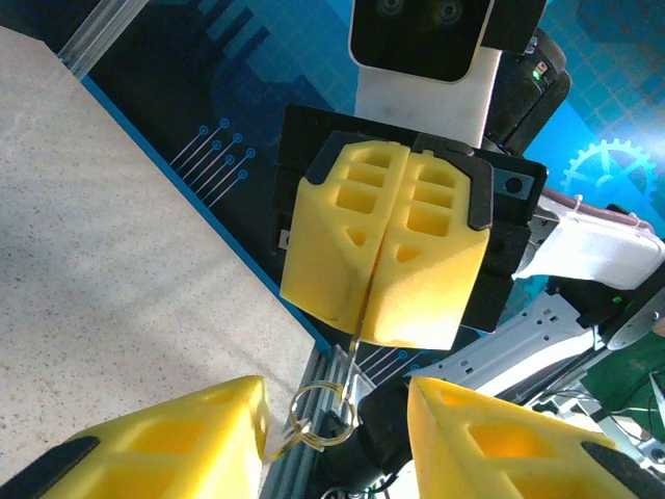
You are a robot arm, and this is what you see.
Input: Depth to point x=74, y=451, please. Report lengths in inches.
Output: 2.4 inches.
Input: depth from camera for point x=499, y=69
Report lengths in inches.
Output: 7.9 inches.
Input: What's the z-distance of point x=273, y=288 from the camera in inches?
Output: 30.4 inches.
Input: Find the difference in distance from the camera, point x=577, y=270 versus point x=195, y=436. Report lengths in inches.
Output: 10.5 inches.
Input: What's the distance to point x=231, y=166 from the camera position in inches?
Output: 30.5 inches.
